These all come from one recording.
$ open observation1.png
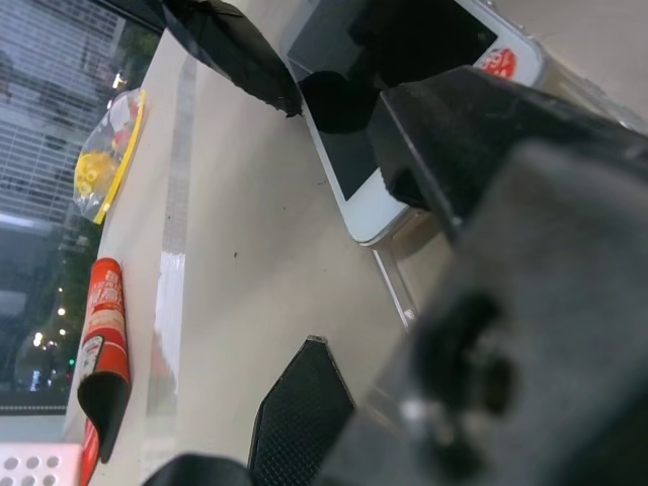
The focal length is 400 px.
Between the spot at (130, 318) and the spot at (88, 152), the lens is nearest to the spot at (130, 318).
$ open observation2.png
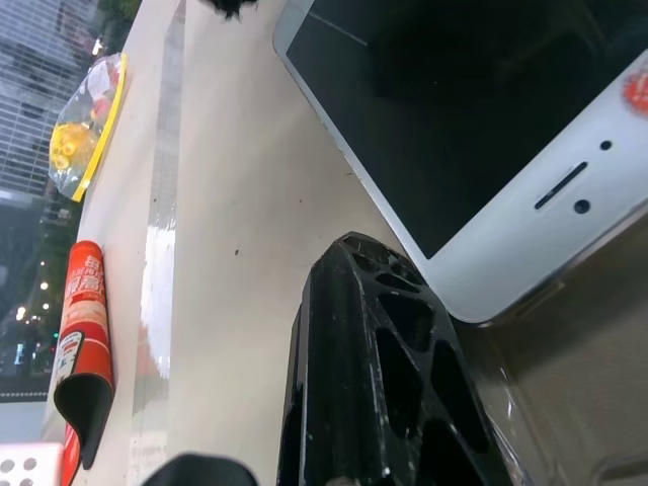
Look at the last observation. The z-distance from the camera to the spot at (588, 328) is 64 mm.
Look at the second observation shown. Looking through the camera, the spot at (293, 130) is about 135 mm away.
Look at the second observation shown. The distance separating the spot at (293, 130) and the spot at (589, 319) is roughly 103 mm.
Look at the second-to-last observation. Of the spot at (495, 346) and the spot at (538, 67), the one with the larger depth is the spot at (538, 67).
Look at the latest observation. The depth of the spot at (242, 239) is 148 mm.
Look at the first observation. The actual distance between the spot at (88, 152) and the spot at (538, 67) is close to 576 mm.
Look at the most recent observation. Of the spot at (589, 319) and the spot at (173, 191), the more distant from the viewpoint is the spot at (173, 191).
